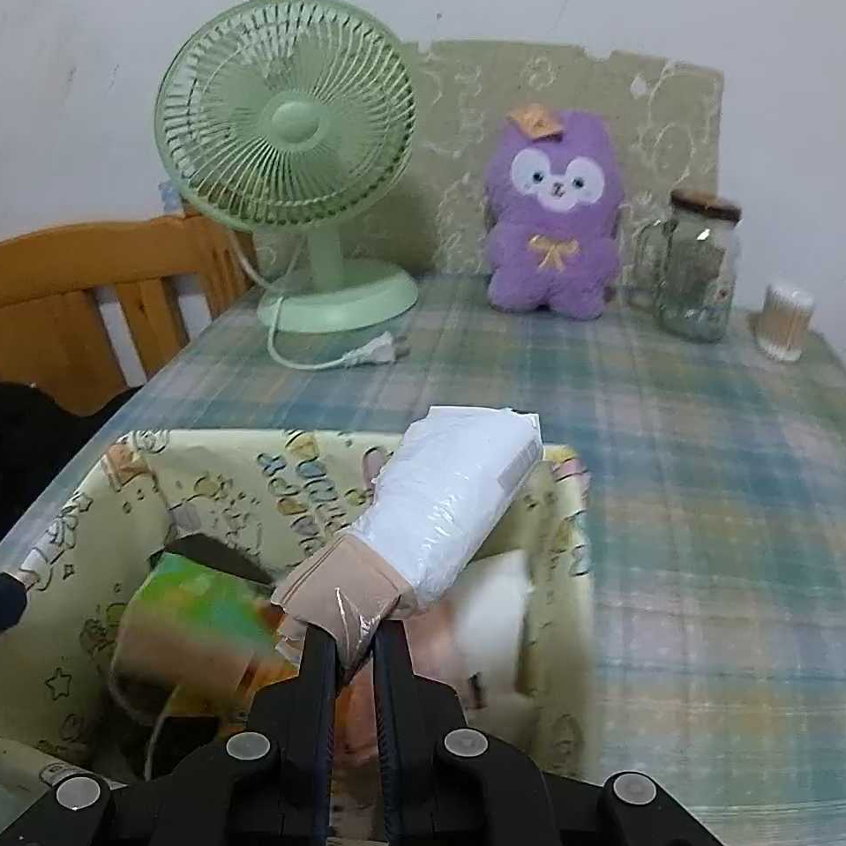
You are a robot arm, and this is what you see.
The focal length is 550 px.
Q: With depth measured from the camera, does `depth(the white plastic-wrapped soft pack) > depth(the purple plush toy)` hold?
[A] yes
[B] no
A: [B]
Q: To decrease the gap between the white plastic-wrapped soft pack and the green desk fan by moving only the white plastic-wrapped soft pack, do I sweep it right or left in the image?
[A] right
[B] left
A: [B]
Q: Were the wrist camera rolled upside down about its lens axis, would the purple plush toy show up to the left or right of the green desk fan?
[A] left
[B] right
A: [A]
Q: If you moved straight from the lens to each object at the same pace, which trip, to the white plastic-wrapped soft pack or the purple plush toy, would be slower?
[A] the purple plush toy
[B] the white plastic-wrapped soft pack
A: [A]
